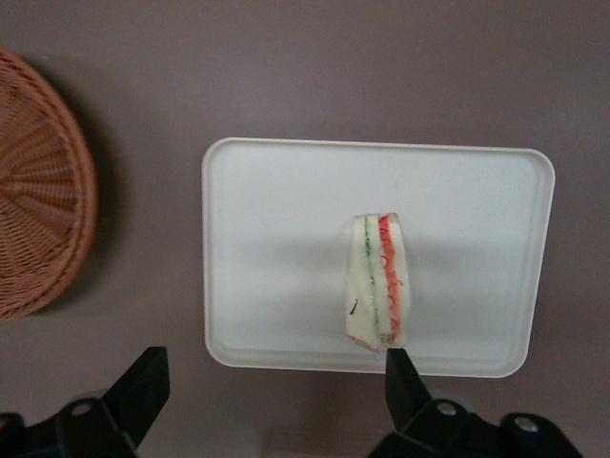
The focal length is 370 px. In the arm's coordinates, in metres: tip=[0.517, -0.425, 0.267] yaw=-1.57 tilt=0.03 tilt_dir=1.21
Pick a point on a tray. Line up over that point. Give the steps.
Tray: pixel (276, 248)
Spot straight below the gripper: (302, 244)
Error right in the image ≈ -0.030 m
Error up in the image ≈ -0.004 m
Image right, in the arm's axes = (cos(yaw), sin(yaw)) = (cos(-1.57), sin(-1.57)) = (0.001, -1.000)
Image up, in the arm's axes = (-sin(yaw), cos(yaw)) = (1.000, 0.001)
Move = error right × image right + error up × image up = -0.030 × (0.001, -1.000) + (-0.004) × (1.000, 0.001) = (-0.004, 0.030) m
Target = tip + move = (0.517, -0.425) + (-0.004, 0.030) = (0.513, -0.395) m
Distance to move = √((-0.004)² + 0.030²) = 0.030 m
Already lined up (within 0.02 m)? 0.030 ≥ 0.02, so no
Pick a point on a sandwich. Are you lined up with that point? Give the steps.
Sandwich: pixel (376, 280)
Spot straight below the gripper: (302, 244)
Error right in the image ≈ 0.074 m
Error up in the image ≈ -0.026 m
Image right, in the arm's axes = (cos(yaw), sin(yaw)) = (cos(-1.57), sin(-1.57)) = (0.001, -1.000)
Image up, in the arm's axes = (-sin(yaw), cos(yaw)) = (1.000, 0.001)
Move = error right × image right + error up × image up = 0.074 × (0.001, -1.000) + (-0.026) × (1.000, 0.001) = (-0.026, -0.074) m
Target = tip + move = (0.517, -0.425) + (-0.026, -0.074) = (0.491, -0.499) m
Distance to move = √((-0.026)² + (-0.074)²) = 0.078 m
Lined up (within 0.02 m)? 0.078 ≥ 0.02, so no
